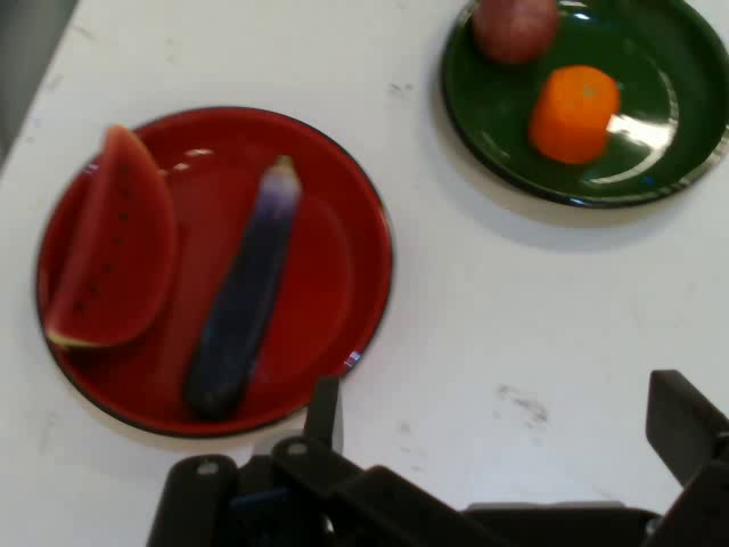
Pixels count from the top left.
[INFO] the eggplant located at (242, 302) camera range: 45 centimetres
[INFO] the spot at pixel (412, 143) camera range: 54 centimetres
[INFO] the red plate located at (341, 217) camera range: 50 centimetres
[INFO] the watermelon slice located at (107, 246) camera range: 43 centimetres
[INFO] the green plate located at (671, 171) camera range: 51 centimetres
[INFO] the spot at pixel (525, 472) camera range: 44 centimetres
